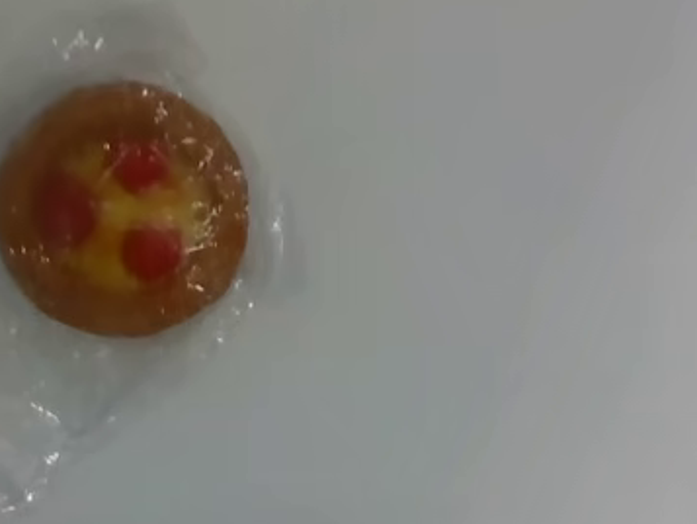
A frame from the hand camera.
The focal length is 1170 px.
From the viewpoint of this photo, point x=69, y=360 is thirty-five centimetres away.
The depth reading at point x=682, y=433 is thirty-seven centimetres.
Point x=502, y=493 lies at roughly thirty-six centimetres from the camera.
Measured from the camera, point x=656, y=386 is thirty-seven centimetres away.
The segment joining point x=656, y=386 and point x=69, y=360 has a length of eighteen centimetres.
